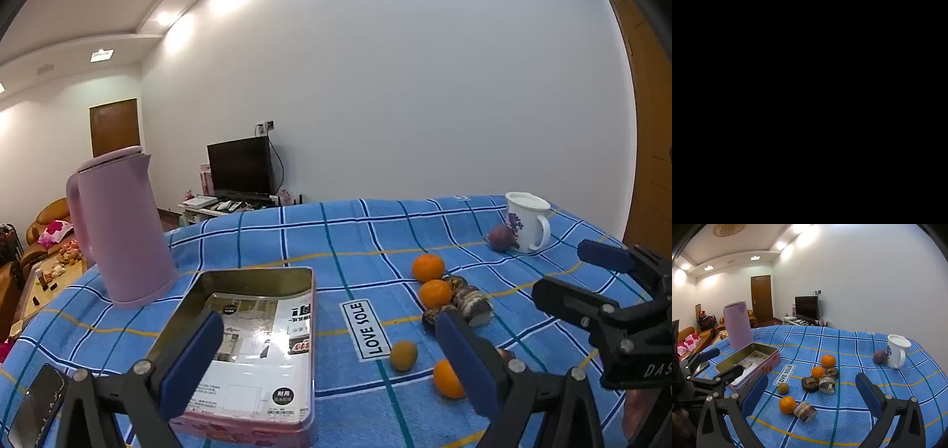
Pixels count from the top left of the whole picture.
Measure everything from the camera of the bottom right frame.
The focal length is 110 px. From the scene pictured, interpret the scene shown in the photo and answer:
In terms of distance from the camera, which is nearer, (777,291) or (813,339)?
(813,339)

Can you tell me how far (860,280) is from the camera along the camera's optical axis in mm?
1099

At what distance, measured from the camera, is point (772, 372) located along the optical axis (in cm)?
30.0

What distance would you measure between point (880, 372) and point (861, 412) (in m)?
0.162

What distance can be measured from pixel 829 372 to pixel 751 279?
4.629 m

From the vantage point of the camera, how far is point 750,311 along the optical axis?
3268 millimetres

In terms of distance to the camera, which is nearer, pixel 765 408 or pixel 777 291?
pixel 765 408

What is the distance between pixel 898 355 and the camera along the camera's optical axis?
0.837 ft

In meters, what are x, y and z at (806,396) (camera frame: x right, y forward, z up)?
(-0.011, 0.222, -0.124)

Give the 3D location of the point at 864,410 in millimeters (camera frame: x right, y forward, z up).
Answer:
(112, 169, -144)

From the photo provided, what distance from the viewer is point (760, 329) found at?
558 mm

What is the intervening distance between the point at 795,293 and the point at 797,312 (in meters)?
0.621

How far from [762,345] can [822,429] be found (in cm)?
34.0

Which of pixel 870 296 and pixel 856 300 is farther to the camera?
pixel 856 300

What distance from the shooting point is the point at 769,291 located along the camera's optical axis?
3855mm

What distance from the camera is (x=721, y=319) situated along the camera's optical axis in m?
2.662

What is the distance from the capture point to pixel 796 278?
229.7 centimetres

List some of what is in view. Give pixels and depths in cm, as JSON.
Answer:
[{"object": "pink kettle", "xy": [738, 325], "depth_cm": 40.2}, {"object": "white flowered mug", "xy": [896, 351], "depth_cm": 25.8}, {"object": "small green fruit", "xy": [783, 388], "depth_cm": 22.3}, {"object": "open pink tin box", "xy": [753, 362], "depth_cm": 34.2}, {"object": "purple fruit", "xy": [880, 357], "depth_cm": 29.9}]
